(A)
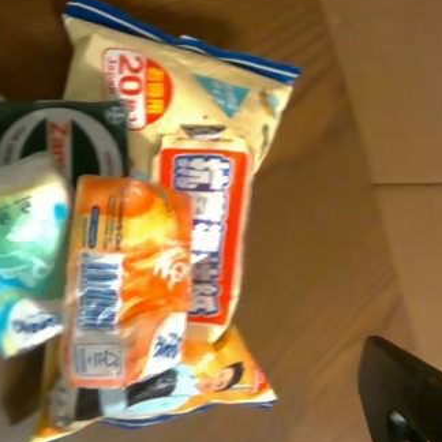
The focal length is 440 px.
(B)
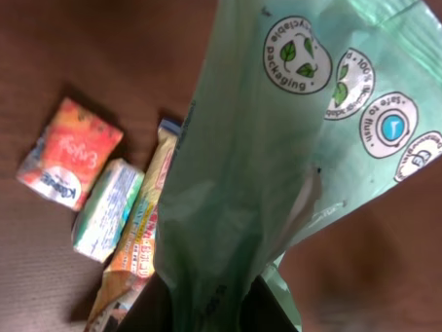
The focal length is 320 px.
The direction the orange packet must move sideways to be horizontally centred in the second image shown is right.
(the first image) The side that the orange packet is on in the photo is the left.
